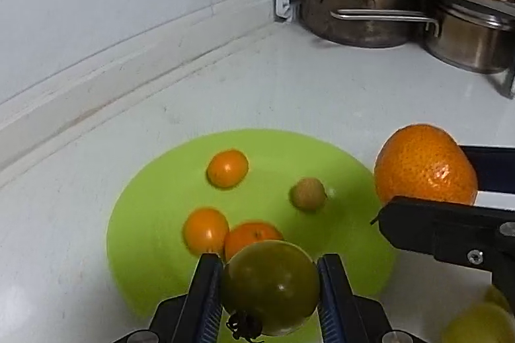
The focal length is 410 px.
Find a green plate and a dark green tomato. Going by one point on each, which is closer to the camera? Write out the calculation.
Green plate: pixel (155, 203), depth ~ 32.3 cm
Dark green tomato: pixel (271, 289), depth ~ 10.2 cm
Comparison: 10.2 < 32.3
Answer: dark green tomato
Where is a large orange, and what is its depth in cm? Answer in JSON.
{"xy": [426, 166], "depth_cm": 12.9}
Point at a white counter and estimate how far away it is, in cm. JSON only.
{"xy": [23, 216], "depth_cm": 32.8}
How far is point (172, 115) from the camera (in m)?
0.45
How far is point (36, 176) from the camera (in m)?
0.37
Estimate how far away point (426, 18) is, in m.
0.53
